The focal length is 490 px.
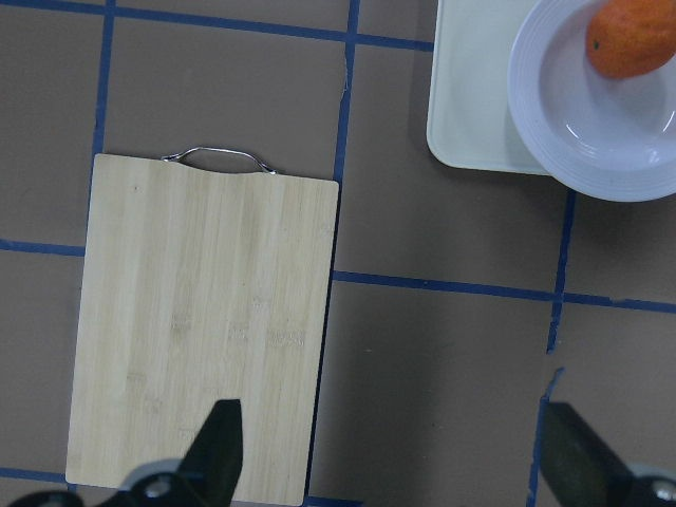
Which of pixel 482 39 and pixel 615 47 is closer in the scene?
pixel 615 47

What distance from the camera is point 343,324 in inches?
20.21

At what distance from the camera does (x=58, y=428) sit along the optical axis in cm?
51.5

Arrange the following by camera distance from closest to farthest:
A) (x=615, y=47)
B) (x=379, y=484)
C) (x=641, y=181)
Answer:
(x=615, y=47) < (x=641, y=181) < (x=379, y=484)

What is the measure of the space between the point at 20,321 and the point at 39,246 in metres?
0.081

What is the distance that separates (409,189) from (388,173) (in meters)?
0.027

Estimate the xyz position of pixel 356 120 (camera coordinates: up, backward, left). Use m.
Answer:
(0.135, -0.501, -0.014)

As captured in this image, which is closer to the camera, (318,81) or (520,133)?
(520,133)

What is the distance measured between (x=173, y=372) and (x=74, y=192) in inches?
8.32

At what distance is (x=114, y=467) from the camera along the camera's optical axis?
1.682ft

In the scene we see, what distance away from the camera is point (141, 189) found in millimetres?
497

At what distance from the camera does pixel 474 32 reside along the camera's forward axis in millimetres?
497

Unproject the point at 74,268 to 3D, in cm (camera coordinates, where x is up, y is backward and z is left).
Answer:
(-1.7, -50.5, 27.8)

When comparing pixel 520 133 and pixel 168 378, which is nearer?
pixel 520 133

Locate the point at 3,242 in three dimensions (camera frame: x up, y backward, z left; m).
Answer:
(0.011, -0.503, 0.350)

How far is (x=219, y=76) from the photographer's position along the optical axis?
19.57 inches

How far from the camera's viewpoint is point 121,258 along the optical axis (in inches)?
19.70

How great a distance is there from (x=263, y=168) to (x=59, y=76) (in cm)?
22.6

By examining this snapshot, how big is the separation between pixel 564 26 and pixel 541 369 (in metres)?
0.341

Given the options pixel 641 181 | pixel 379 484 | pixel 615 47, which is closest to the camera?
pixel 615 47

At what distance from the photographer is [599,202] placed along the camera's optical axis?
0.508 m

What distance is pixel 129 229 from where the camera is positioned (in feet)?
1.637

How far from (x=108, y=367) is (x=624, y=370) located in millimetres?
540
